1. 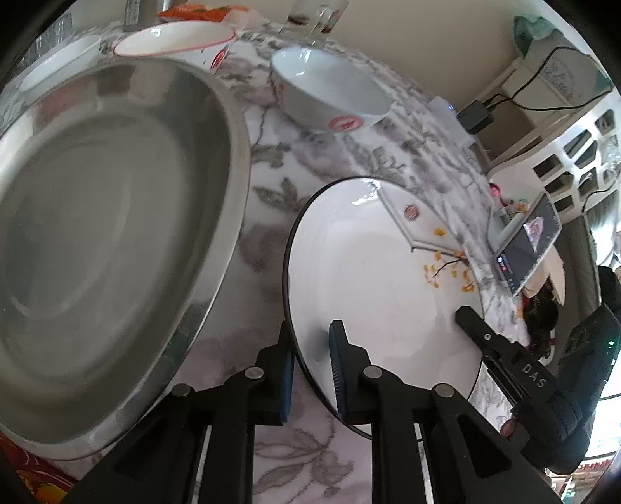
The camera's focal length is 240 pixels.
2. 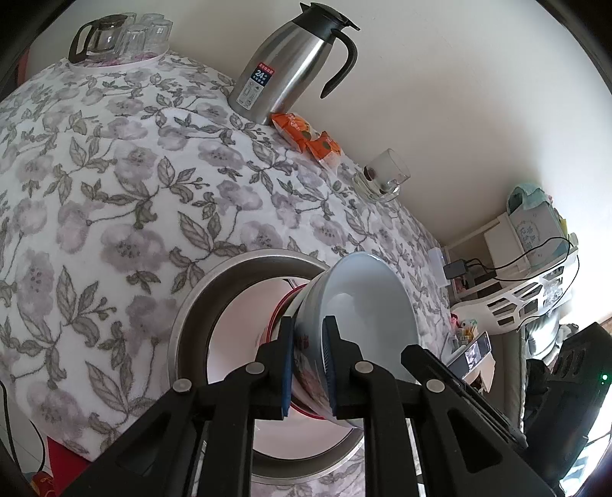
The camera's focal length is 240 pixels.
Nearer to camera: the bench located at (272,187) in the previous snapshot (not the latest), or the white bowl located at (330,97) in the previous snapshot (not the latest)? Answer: The bench.
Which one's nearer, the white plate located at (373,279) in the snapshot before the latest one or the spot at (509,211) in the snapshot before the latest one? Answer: The white plate located at (373,279) in the snapshot before the latest one.
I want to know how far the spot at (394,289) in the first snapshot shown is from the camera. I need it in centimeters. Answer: 17.2 cm.
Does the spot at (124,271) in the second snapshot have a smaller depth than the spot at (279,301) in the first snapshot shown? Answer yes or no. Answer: No.
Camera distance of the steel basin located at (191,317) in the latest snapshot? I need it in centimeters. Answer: 16.3 cm.
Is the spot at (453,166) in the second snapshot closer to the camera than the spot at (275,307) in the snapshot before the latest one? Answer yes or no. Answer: No.
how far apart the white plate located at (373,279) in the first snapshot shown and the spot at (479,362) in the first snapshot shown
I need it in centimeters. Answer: 12.0 cm.
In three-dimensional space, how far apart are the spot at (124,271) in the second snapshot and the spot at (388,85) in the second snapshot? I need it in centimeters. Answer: 61.1 cm.
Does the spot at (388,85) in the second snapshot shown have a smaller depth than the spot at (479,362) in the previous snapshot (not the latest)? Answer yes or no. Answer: No.
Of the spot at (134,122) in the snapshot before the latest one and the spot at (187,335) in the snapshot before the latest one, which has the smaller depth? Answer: The spot at (187,335) in the snapshot before the latest one.
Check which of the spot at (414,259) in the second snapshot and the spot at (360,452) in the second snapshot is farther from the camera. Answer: The spot at (414,259) in the second snapshot.
